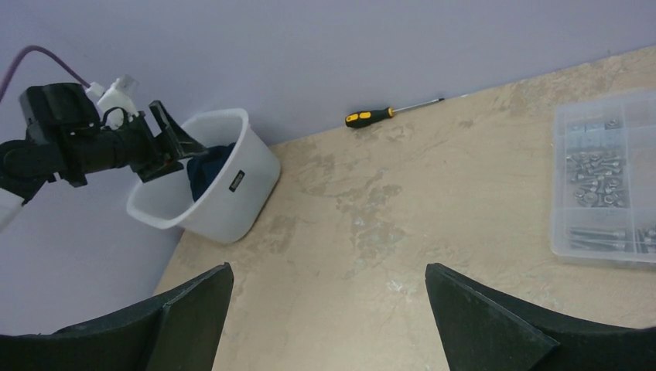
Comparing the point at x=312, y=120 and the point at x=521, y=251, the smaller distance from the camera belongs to the point at x=521, y=251.
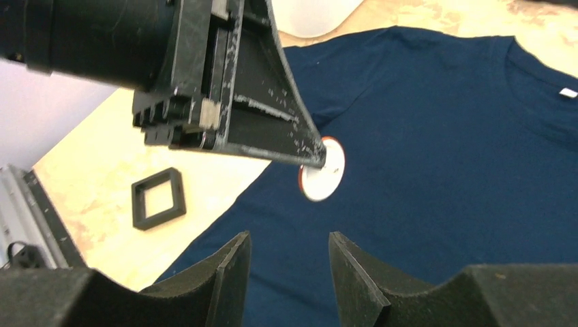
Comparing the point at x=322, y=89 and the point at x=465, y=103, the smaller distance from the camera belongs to the point at x=465, y=103.
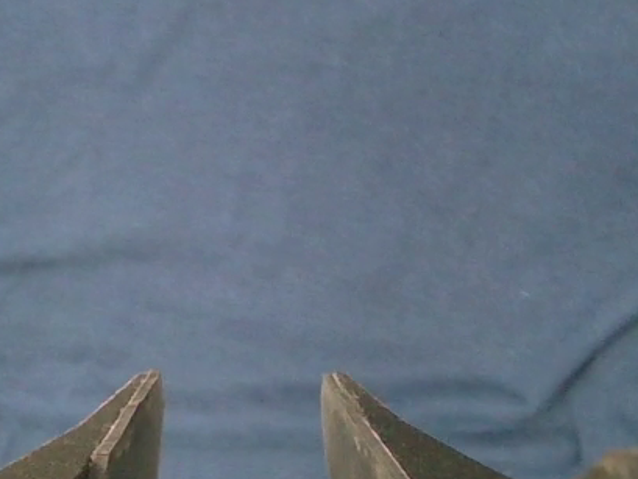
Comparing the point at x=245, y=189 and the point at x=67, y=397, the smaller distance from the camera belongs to the point at x=245, y=189.
